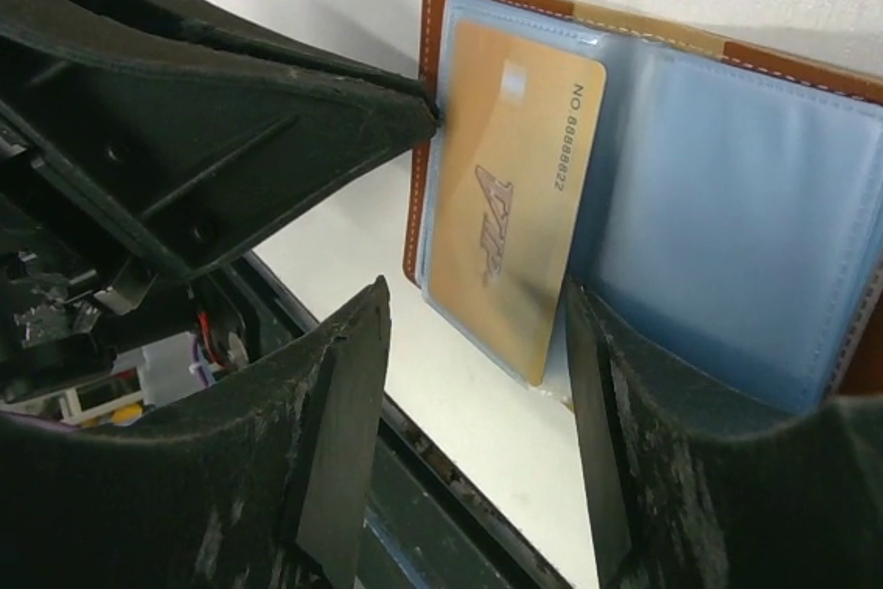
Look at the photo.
The off-center distance of the tan-gold credit card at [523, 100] from the gripper centerline is 11 mm right.
With respect to the gripper tips, the lateral displacement of the wallet is 53 mm right.
Along the gripper's pointing direction, the tan-gold credit card lies ahead of the fingertips by 33 mm.
The camera's distance to the wallet comes out to 101 mm.
